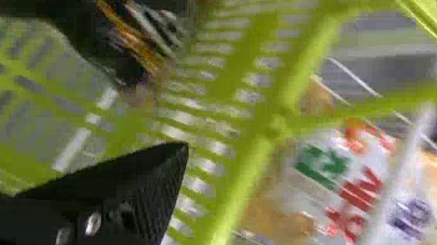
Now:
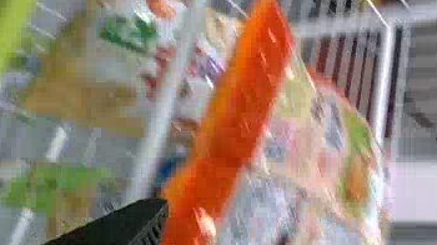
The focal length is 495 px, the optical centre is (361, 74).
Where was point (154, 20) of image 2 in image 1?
[347, 155]
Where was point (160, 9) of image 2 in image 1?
[355, 143]
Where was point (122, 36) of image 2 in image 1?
[315, 169]
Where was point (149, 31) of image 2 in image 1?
[340, 166]
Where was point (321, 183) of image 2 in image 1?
out of view
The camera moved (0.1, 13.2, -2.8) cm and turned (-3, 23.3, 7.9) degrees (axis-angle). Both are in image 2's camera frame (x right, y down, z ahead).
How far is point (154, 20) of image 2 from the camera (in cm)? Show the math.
Match in image 1: (347, 155)
Lens distortion: small
With the camera's turn undone = (347, 155) rotated by (3, -23.3, -7.9) degrees = (144, 151)
Parallax in y = 151 - 20 = 131 px
Pixels from centre = 151 - 74 = 77 px
Depth = (focal length × move down - pixels from centre × move ahead) / parallax = (495 × 13.2 - 77 × (-2.8)) / 131 = (6534 - (-215.6)) / 131 = 6749.6 / 131 = 51.5 cm
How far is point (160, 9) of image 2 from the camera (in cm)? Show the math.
Match in image 1: (355, 143)
Lens distortion: small
With the camera's turn undone = (355, 143) rotated by (3, -23.3, -7.9) degrees = (151, 136)
Parallax in y = 136 - 9 = 127 px
Pixels from centre = 136 - 74 = 62 px
Depth = (focal length × move down - pixels from centre × move ahead) / parallax = (495 × 13.2 - 62 × (-2.8)) / 127 = (6534 - (-173.6)) / 127 = 6707.6 / 127 = 52.8 cm
